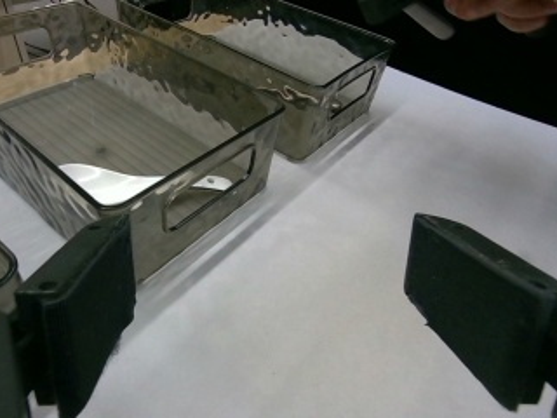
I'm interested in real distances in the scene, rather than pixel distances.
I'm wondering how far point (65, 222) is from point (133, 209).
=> 2.8 inches
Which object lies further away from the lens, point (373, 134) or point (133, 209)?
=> point (373, 134)
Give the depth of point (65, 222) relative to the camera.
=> 8.7 inches
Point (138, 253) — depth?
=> 8.3 inches
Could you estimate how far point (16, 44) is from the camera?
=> 12.9 inches
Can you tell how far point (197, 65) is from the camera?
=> 11.7 inches
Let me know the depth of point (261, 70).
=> 12.4 inches
